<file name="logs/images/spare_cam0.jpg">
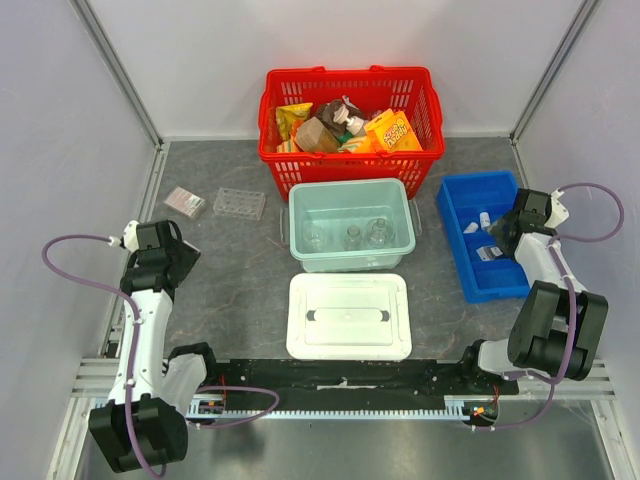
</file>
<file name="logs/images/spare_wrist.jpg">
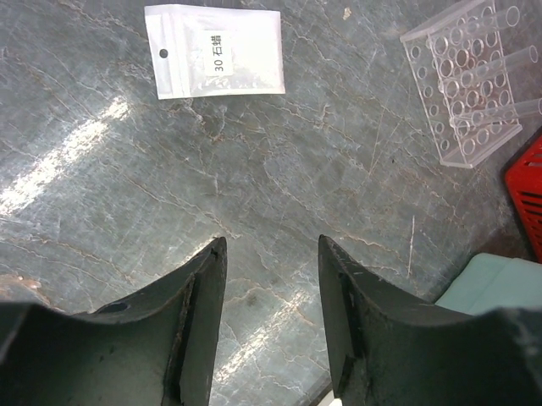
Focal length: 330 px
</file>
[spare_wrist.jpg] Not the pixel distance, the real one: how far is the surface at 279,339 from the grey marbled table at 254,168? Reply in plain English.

0.162 m

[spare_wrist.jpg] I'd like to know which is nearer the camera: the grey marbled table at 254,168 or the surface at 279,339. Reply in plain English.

The closer one is the grey marbled table at 254,168.

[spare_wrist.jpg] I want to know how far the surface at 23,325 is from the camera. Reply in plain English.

0.033 m or so.

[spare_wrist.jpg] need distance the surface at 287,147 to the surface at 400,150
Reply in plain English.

My estimate is 0.117 m.

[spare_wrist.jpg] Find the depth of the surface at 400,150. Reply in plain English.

0.316 m from the camera.

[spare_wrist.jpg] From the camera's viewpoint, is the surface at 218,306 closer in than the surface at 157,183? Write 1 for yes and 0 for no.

1

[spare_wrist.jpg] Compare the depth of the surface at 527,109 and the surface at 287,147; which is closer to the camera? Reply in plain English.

I'd say the surface at 287,147.

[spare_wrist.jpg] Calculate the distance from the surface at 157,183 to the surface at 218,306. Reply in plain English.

About 0.146 m apart.

